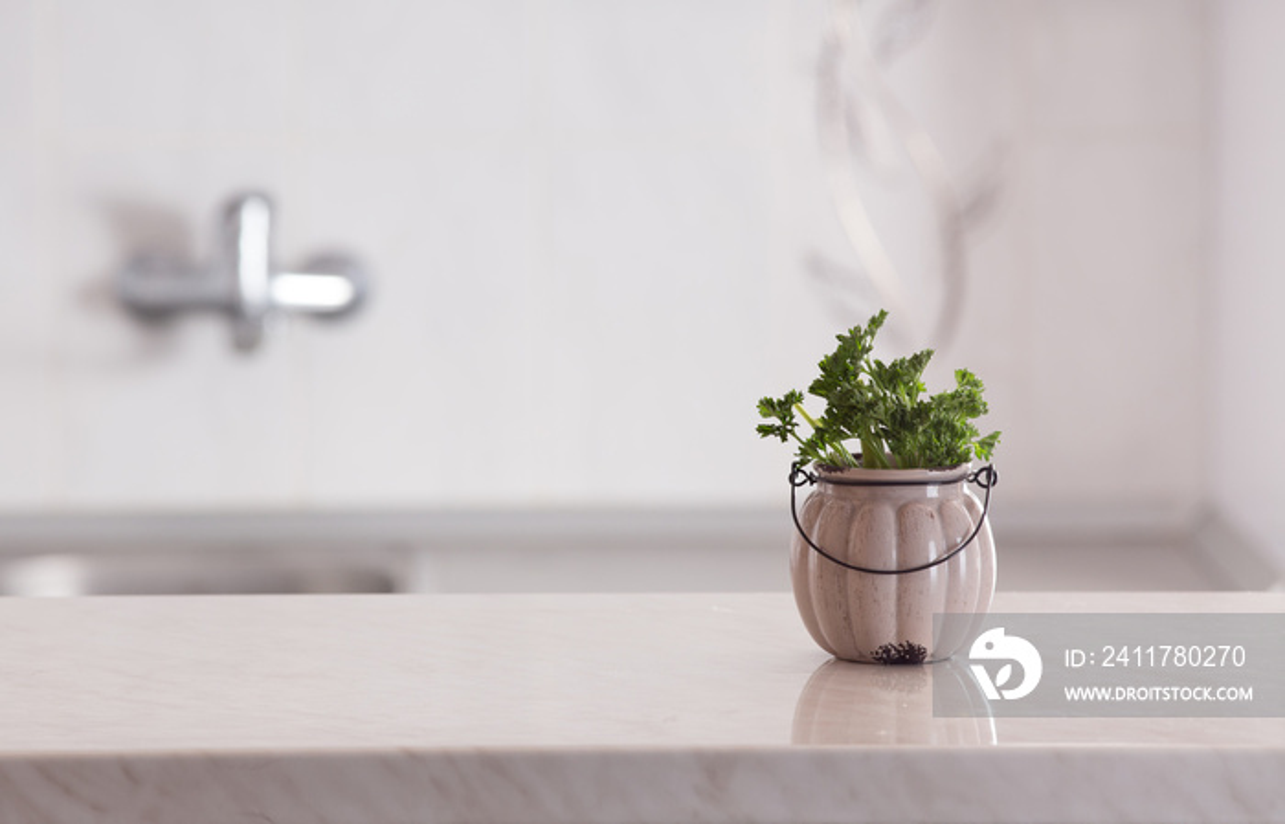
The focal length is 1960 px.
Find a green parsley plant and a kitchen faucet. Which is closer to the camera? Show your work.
Green parsley plant: pixel (882, 412), depth: about 86.4 cm
Kitchen faucet: pixel (243, 278), depth: about 159.0 cm
Compare the depths: 86.4 < 159.0
Closer: green parsley plant
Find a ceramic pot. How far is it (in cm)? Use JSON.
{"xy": [891, 544], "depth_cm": 83.2}
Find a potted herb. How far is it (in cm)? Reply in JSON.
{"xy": [887, 503], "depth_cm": 84.0}
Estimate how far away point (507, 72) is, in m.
1.651
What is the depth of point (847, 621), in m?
0.849
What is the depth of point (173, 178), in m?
1.657
